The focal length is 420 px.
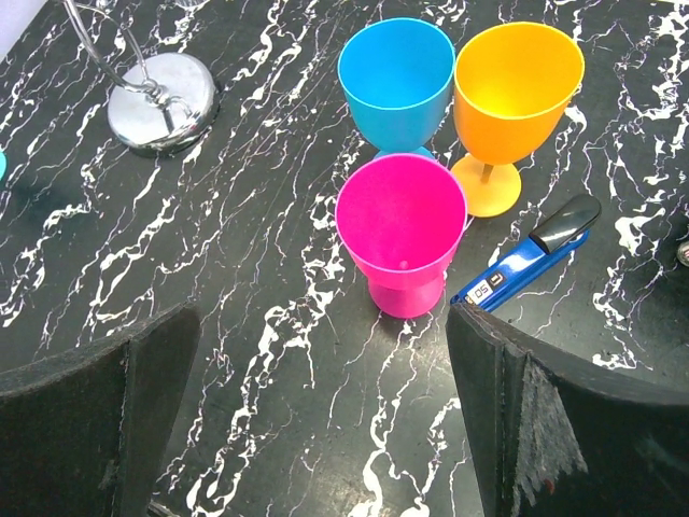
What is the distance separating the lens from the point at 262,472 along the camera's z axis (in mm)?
390

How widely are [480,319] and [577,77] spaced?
0.795 ft

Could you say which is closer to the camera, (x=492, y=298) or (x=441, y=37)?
(x=441, y=37)

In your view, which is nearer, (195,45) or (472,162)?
(472,162)

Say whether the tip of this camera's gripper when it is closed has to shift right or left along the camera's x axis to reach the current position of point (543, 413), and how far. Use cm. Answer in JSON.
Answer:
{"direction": "right", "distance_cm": 4.7}

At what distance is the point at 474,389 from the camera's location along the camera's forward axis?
0.402 feet

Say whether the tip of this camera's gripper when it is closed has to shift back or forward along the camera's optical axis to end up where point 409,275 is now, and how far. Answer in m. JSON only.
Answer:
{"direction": "forward", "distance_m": 0.123}

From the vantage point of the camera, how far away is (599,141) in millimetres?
436

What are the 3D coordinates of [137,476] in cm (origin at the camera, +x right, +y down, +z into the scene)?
(-5.1, 5.2, 10.2)

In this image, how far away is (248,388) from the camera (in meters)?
0.42

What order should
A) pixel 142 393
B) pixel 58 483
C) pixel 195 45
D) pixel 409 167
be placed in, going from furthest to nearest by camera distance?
pixel 195 45 → pixel 409 167 → pixel 142 393 → pixel 58 483

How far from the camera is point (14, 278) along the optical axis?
0.50 metres

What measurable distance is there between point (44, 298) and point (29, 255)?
6.5 cm

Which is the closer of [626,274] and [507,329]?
[507,329]

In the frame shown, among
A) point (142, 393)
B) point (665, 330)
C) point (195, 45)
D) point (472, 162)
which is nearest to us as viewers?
point (142, 393)

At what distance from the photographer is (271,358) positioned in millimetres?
421

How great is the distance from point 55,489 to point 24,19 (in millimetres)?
831

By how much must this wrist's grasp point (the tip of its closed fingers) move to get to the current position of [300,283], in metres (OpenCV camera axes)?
(-0.038, 0.005, 0.291)

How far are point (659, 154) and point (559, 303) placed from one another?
0.621 ft

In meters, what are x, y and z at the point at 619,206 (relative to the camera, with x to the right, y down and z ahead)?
(0.269, -0.055, 0.412)

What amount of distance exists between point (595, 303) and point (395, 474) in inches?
9.45

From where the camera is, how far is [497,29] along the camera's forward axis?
11.84 inches

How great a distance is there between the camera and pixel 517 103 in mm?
345

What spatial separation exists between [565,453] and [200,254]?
445 mm

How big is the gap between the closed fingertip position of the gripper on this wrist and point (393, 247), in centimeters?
22.6

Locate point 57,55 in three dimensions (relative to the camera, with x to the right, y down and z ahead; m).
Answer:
(-0.419, -0.301, 0.610)

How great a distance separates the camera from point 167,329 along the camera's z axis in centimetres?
12.0
